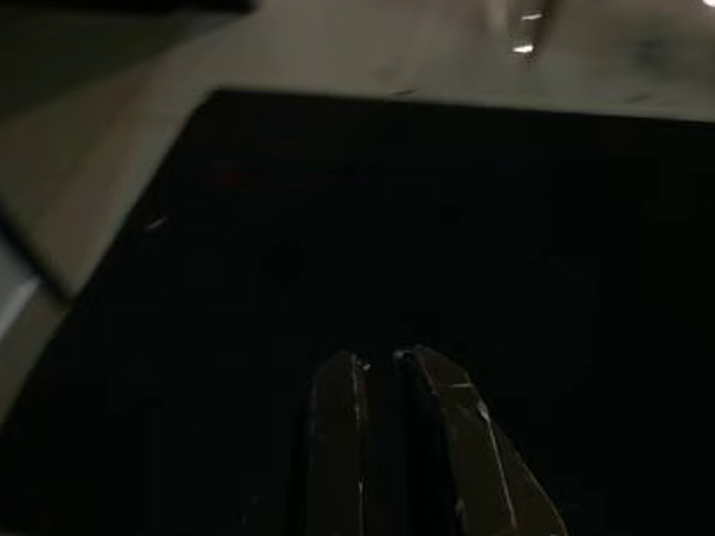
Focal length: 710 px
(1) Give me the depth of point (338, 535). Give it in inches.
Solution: Approx. 2.6 in.
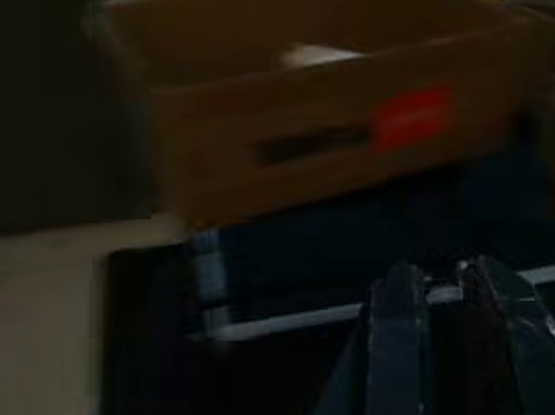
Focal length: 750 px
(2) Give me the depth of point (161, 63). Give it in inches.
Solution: Approx. 39.1 in.
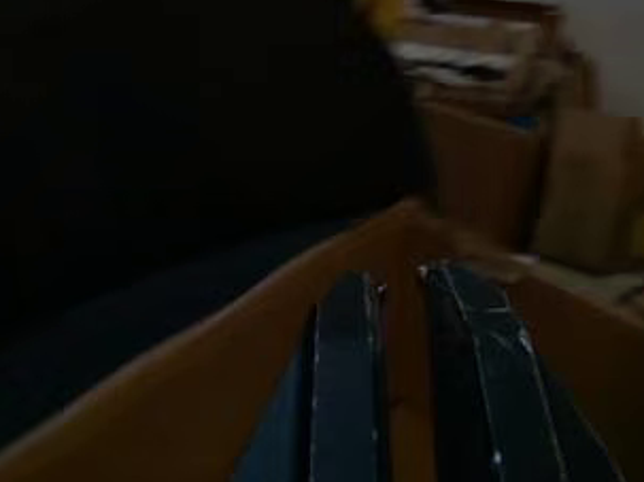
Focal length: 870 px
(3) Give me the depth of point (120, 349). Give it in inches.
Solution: Approx. 17.4 in.
